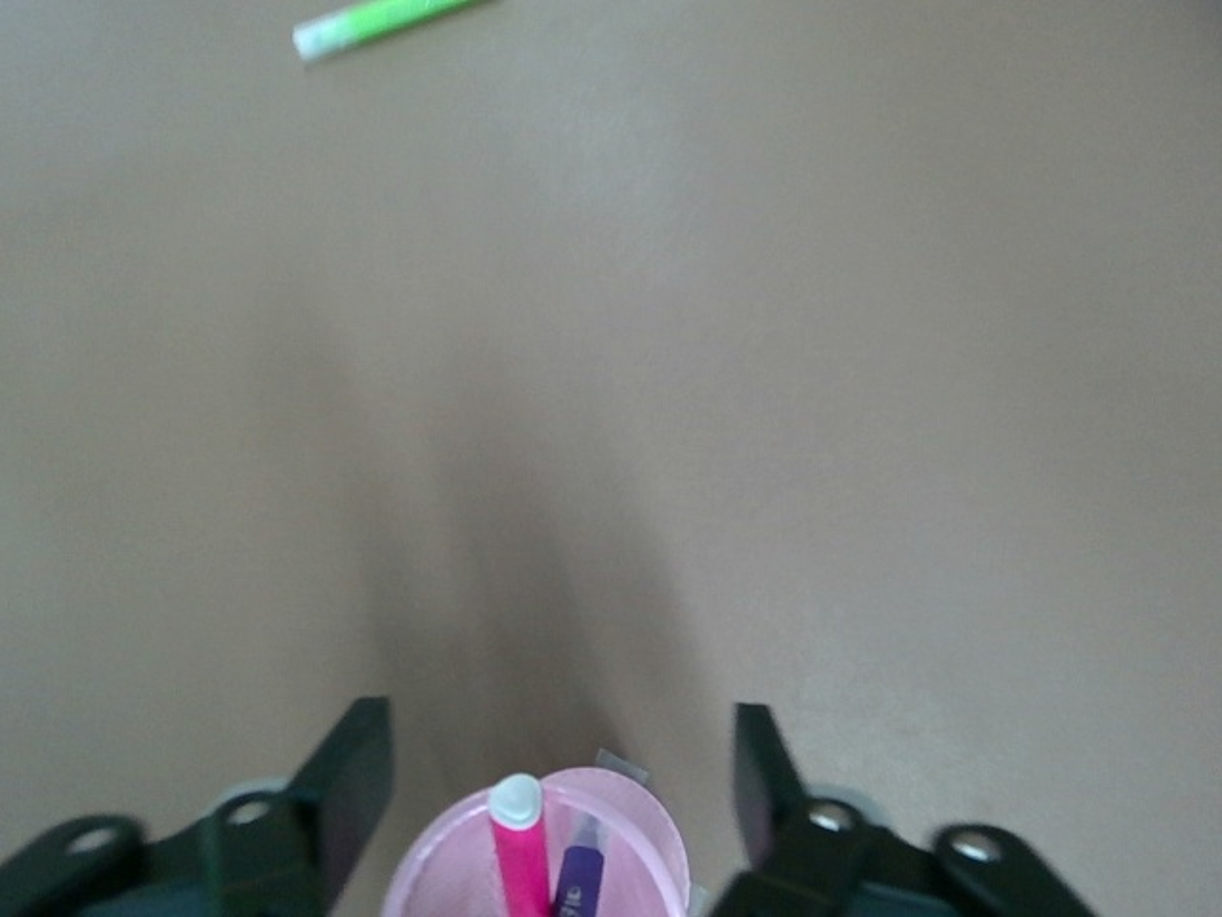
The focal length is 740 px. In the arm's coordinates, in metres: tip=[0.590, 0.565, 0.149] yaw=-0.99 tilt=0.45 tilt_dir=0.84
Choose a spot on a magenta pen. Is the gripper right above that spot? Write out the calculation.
Magenta pen: pixel (516, 801)
Where the gripper would land: (634, 717)
Error right in the picture ≈ -0.013 m
Error up in the picture ≈ -0.015 m
Picture right, in the arm's axes = (cos(yaw), sin(yaw)) = (cos(-0.99), sin(-0.99)) = (0.549, -0.836)
Picture up, in the arm's axes = (-sin(yaw), cos(yaw)) = (0.836, 0.549)
Move = error right * picture right + error up * picture up = -0.013 * (0.549, -0.836) + (-0.015) * (0.836, 0.549) = (-0.020, 0.003) m
Target = tip + move = (0.590, 0.565) + (-0.020, 0.003) = (0.570, 0.568) m
Distance to move = sqrt((-0.020)^2 + 0.003^2) = 0.02022 m
Lined up (within 0.02 m)? 0.02022 >= 0.02, so no
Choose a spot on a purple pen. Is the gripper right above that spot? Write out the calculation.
Purple pen: pixel (579, 883)
Where the gripper would land: (634, 717)
Error right in the picture ≈ -0.007 m
Error up in the picture ≈ -0.042 m
Picture right, in the arm's axes = (cos(yaw), sin(yaw)) = (cos(-0.99), sin(-0.99)) = (0.549, -0.836)
Picture up, in the arm's axes = (-sin(yaw), cos(yaw)) = (0.836, 0.549)
Move = error right * picture right + error up * picture up = -0.007 * (0.549, -0.836) + (-0.042) * (0.836, 0.549) = (-0.039, -0.017) m
Target = tip + move = (0.590, 0.565) + (-0.039, -0.017) = (0.551, 0.548) m
Distance to move = sqrt((-0.039)^2 + (-0.017)^2) = 0.043 m
Lined up (within 0.02 m)? 0.043 >= 0.02, so no
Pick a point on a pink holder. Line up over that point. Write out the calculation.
Pink holder: pixel (447, 877)
Where the gripper would land: (634, 717)
Error right in the picture ≈ -0.046 m
Error up in the picture ≈ -0.041 m
Picture right, in the arm's axes = (cos(yaw), sin(yaw)) = (cos(-0.99), sin(-0.99)) = (0.549, -0.836)
Picture up, in the arm's axes = (-sin(yaw), cos(yaw)) = (0.836, 0.549)
Move = error right * picture right + error up * picture up = -0.046 * (0.549, -0.836) + (-0.041) * (0.836, 0.549) = (-0.060, 0.016) m
Target = tip + move = (0.590, 0.565) + (-0.060, 0.016) = (0.530, 0.581) m
Distance to move = sqrt((-0.060)^2 + 0.016^2) = 0.062 m
Lined up before the move (within 0.02 m)? 0.062 >= 0.02, so no
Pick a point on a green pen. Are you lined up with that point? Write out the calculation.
Green pen: pixel (354, 33)
Where the gripper would land: (634, 717)
Error right in the picture ≈ -0.155 m
Error up in the picture ≈ 0.384 m
Picture right, in the arm's axes = (cos(yaw), sin(yaw)) = (cos(-0.99), sin(-0.99)) = (0.549, -0.836)
Picture up, in the arm's axes = (-sin(yaw), cos(yaw)) = (0.836, 0.549)
Move = error right * picture right + error up * picture up = -0.155 * (0.549, -0.836) + 0.384 * (0.836, 0.549) = (0.236, 0.340) m
Target = tip + move = (0.590, 0.565) + (0.236, 0.340) = (0.826, 0.905) m
Distance to move = sqrt(0.236^2 + 0.340^2) = 0.414 m
Lined up (within 0.02 m)? 0.414 >= 0.02, so no
